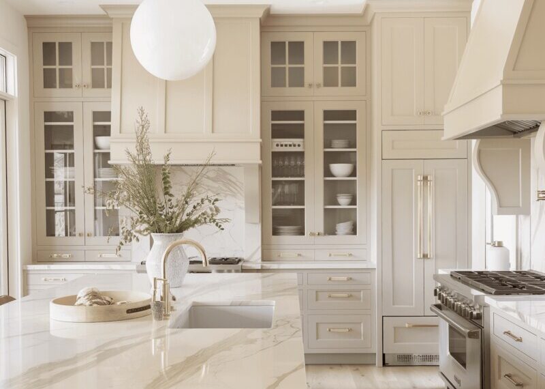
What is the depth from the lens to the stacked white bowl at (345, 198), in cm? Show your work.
Opposite edges: (336, 197), (353, 197)
Physical size across the line of sight: about 14.5 cm
Size in the image = 353 - 336 = 17 px
Focal length: about 550 px
Depth = focal length * physical size / size in the image = 550 * 14.5 / 17 = 469.1 cm
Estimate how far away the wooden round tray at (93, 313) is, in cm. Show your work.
Opposite edges: (49, 309), (150, 304)
Physical size across the line of sight: about 36.7 cm
Size in the image = sqrt((150 - 49)^2 + (309 - 304)^2) = 101 px
Depth = focal length * physical size / size in the image = 550 * 36.7 / 101 = 199.9 cm
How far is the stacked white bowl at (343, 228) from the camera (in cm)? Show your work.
Opposite edges: (335, 227), (353, 227)
Physical size across the line of sight: about 15.5 cm
Size in the image = 353 - 335 = 18 px
Depth = focal length * physical size / size in the image = 550 * 15.5 / 18 = 473.6 cm
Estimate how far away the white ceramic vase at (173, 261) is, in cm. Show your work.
Opposite edges: (171, 233), (171, 288)
Physical size across the line of sight: about 26.6 cm
Size in the image = 288 - 233 = 55 px
Depth = focal length * physical size / size in the image = 550 * 26.6 / 55 = 266.0 cm
